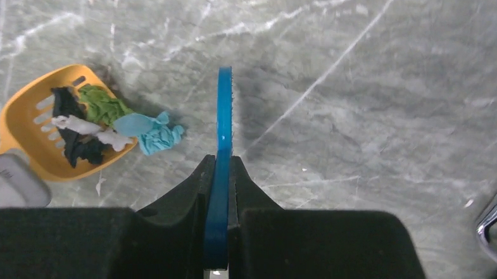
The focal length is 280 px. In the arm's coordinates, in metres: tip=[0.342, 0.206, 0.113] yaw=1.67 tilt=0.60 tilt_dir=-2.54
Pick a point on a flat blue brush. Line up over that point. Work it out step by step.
Flat blue brush: pixel (224, 114)
Going straight down, the gripper lands at: (264, 109)
Offset right in the picture ≈ 0.000 m
Offset up in the picture ≈ 0.024 m
Picture right, in the arm's axes = (cos(yaw), sin(yaw)) = (cos(1.67), sin(1.67)) = (-0.099, 0.995)
Picture up, in the arm's axes = (-sin(yaw), cos(yaw)) = (-0.995, -0.099)
Move = offset right × picture right + offset up × picture up = 0.000 × (-0.099, 0.995) + 0.024 × (-0.995, -0.099) = (-0.024, -0.002) m
New position = tip + move = (0.342, 0.206) + (-0.024, -0.002) = (0.318, 0.204) m
Length of the move = √((-0.024)² + (-0.002)²) = 0.024 m
Lined up to begin with (within 0.02 m)? 0.024 ≥ 0.02, so no
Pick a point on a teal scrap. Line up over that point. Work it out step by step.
Teal scrap: pixel (150, 133)
Going straight down, the gripper lands at: (264, 109)
Offset right in the picture ≈ -0.103 m
Offset up in the picture ≈ -0.027 m
Picture right, in the arm's axes = (cos(yaw), sin(yaw)) = (cos(1.67), sin(1.67)) = (-0.099, 0.995)
Picture up, in the arm's axes = (-sin(yaw), cos(yaw)) = (-0.995, -0.099)
Move = offset right × picture right + offset up × picture up = -0.103 × (-0.099, 0.995) + (-0.027) × (-0.995, -0.099) = (0.037, -0.100) m
New position = tip + move = (0.342, 0.206) + (0.037, -0.100) = (0.379, 0.106) m
Length of the move = √(0.037² + (-0.100)²) = 0.107 m
Lined up to begin with (within 0.02 m)? 0.107 ≥ 0.02, so no
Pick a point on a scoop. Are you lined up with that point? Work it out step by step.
Scoop: pixel (23, 140)
Going straight down, the gripper lands at: (264, 109)
Offset right in the picture ≈ -0.232 m
Offset up in the picture ≈ -0.037 m
Picture right, in the arm's axes = (cos(yaw), sin(yaw)) = (cos(1.67), sin(1.67)) = (-0.099, 0.995)
Picture up, in the arm's axes = (-sin(yaw), cos(yaw)) = (-0.995, -0.099)
Move = offset right × picture right + offset up × picture up = -0.232 × (-0.099, 0.995) + (-0.037) × (-0.995, -0.099) = (0.060, -0.227) m
New position = tip + move = (0.342, 0.206) + (0.060, -0.227) = (0.402, -0.021) m
Length of the move = √(0.060² + (-0.227)²) = 0.235 m
Lined up (within 0.02 m)? 0.235 ≥ 0.02, so no
